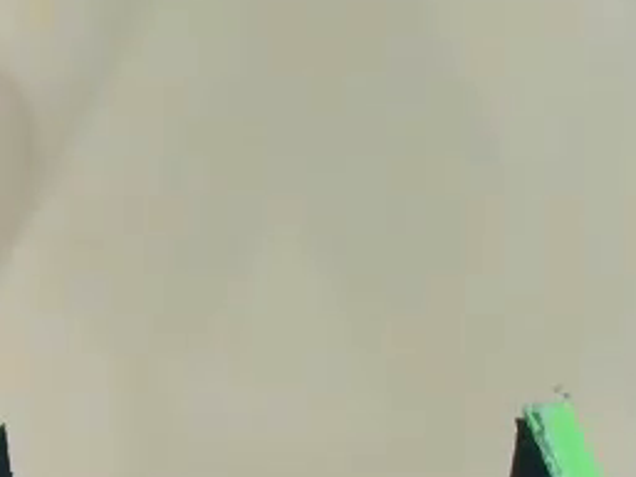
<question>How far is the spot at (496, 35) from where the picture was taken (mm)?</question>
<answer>455mm</answer>
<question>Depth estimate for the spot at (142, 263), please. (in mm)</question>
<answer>370mm</answer>
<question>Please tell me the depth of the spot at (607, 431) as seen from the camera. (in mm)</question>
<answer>362mm</answer>
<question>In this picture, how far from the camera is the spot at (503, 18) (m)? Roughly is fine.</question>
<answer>0.46m</answer>
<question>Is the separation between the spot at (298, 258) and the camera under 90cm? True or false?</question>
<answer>True</answer>
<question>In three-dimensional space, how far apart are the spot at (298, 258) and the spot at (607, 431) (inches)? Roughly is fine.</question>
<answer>6in</answer>
